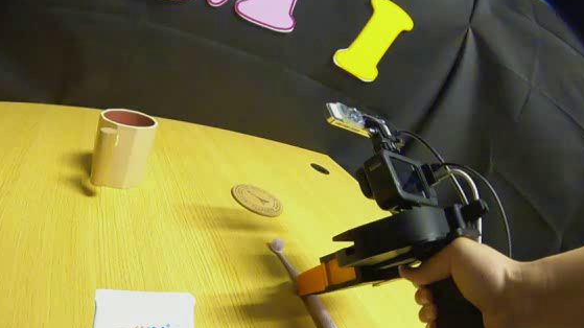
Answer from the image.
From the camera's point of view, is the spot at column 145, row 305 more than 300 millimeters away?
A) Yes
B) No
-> B
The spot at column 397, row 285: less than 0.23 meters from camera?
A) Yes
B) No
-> B
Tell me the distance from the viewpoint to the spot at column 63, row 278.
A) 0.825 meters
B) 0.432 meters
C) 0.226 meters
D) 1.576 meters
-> C
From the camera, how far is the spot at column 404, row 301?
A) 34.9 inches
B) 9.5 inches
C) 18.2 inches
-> C
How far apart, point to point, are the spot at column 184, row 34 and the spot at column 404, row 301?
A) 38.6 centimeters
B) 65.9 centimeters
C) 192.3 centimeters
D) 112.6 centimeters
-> B
